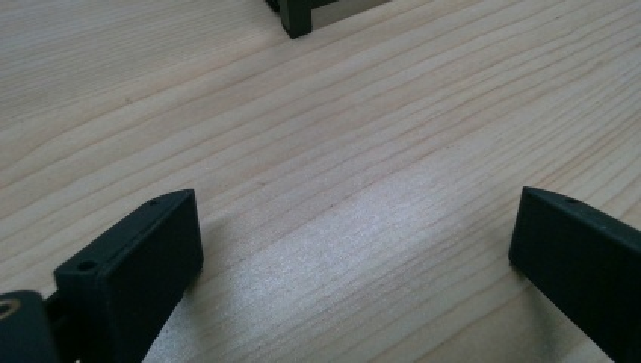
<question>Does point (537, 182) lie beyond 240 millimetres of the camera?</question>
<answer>No.</answer>
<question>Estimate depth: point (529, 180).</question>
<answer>116 millimetres.</answer>
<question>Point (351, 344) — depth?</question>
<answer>91 millimetres.</answer>
